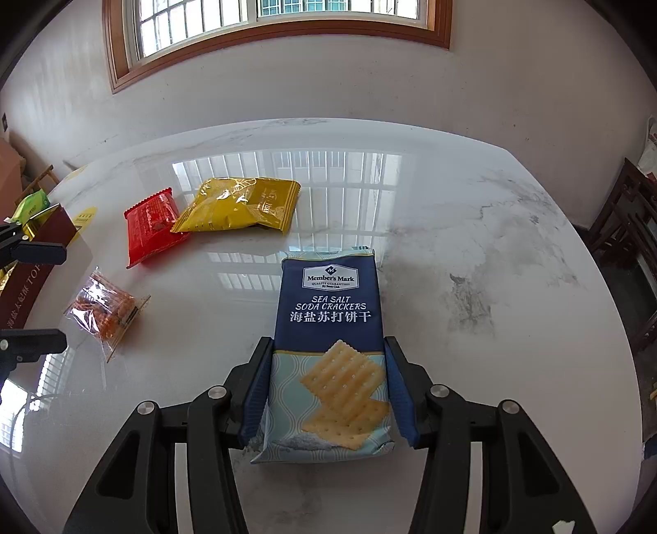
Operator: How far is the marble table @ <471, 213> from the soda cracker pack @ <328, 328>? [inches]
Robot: Approximately 7.2 in
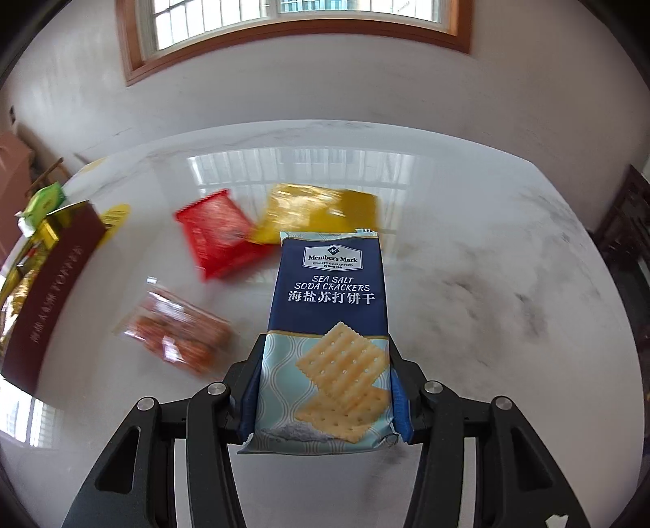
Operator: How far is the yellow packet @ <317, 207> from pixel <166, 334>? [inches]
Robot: Approximately 5.4 in
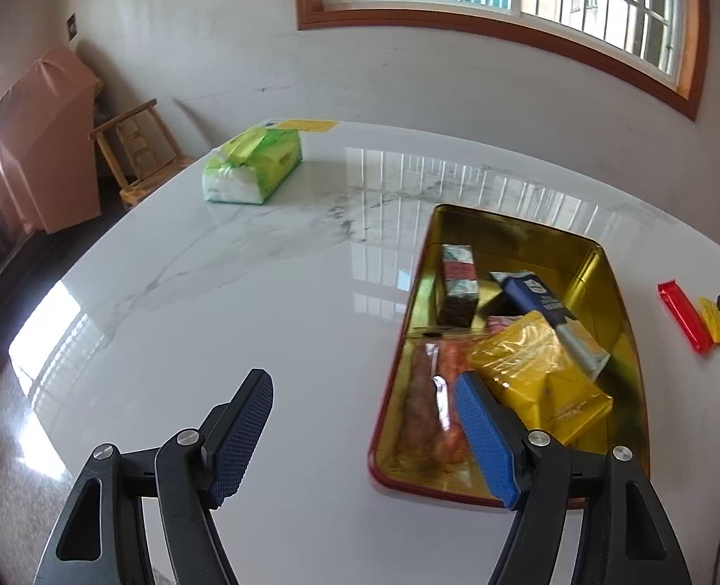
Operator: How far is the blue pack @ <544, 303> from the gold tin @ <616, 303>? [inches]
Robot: Approximately 2.8 in
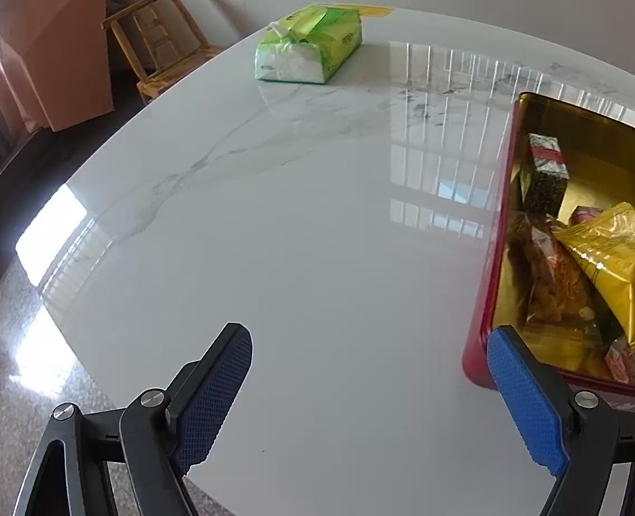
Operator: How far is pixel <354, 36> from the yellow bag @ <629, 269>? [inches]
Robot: Approximately 15.7 in
